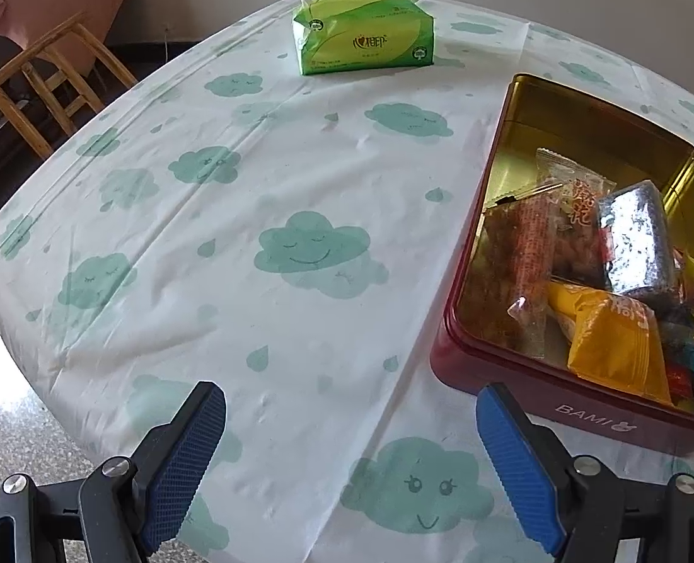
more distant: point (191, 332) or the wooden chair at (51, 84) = the wooden chair at (51, 84)
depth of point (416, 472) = 157 mm
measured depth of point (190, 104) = 334 mm
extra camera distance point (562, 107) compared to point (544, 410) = 96 mm
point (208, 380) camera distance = 185 mm
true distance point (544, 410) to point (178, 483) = 154 mm
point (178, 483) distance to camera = 75 mm
